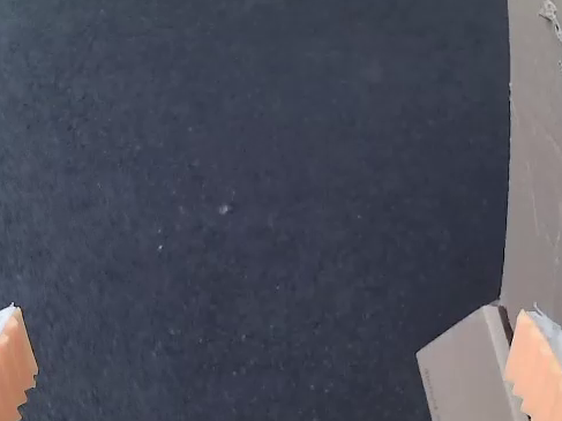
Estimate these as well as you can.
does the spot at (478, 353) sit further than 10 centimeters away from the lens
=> Yes.
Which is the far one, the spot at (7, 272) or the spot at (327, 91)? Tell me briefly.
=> My answer is the spot at (327, 91).
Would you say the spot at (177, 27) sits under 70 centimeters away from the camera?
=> Yes.
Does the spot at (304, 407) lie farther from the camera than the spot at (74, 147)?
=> No.
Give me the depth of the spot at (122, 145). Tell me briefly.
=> 32.1 centimeters.
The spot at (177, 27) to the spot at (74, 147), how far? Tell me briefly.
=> Looks like 9.6 centimeters.
